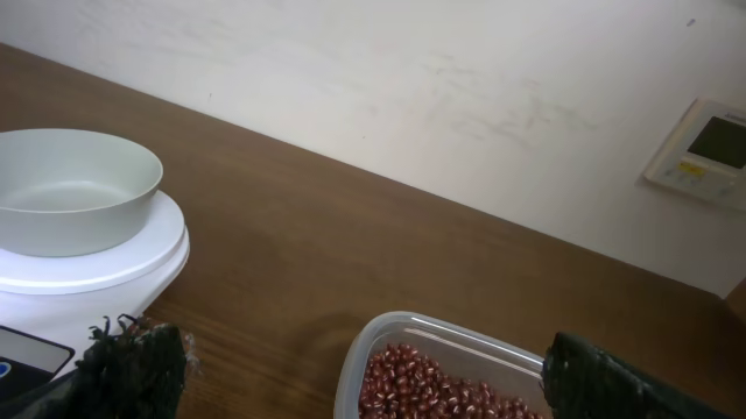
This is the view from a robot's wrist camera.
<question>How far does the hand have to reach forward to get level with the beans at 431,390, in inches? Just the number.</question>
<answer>3.9</answer>
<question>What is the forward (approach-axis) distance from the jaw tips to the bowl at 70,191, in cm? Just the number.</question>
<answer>21.2</answer>
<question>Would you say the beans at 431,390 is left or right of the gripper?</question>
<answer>right</answer>
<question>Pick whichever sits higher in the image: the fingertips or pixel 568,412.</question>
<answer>the fingertips</answer>
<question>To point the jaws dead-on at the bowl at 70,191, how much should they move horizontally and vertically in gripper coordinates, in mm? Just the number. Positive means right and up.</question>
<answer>-247, -43</answer>
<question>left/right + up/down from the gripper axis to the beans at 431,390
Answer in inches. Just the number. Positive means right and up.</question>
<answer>1.5, -5.2</answer>
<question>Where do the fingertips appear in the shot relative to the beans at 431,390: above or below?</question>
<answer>above</answer>
